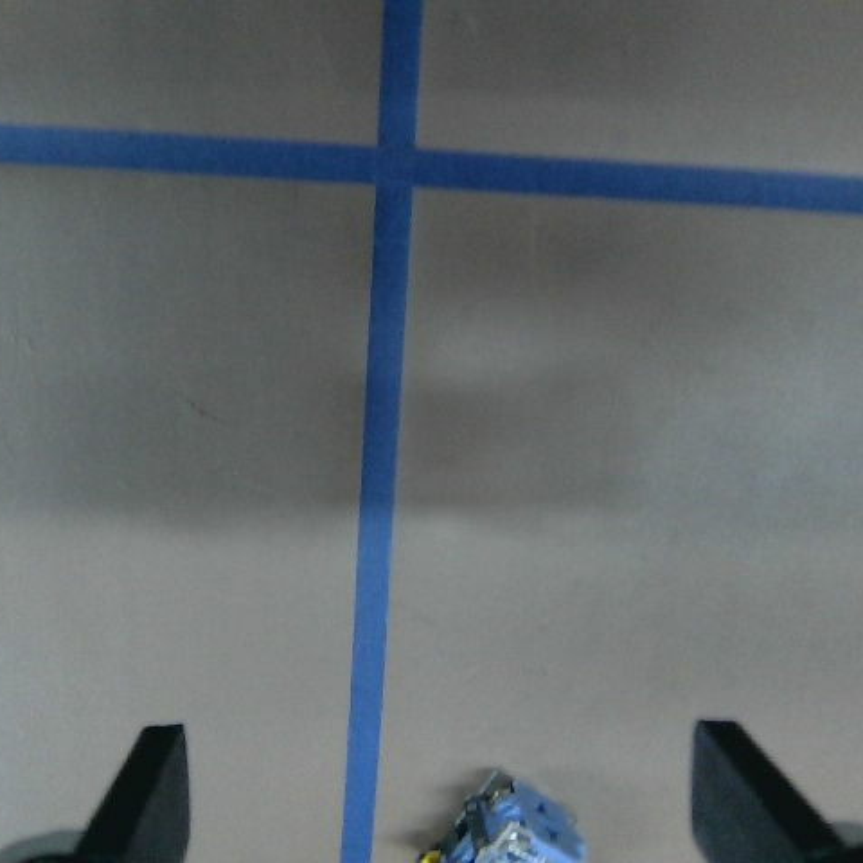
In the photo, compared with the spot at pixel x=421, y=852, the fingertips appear higher.
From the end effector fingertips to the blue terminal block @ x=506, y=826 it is 103 mm.
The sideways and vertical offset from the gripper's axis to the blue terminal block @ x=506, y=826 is 24 mm right and 65 mm down.
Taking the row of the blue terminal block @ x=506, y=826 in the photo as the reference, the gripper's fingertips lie above it.
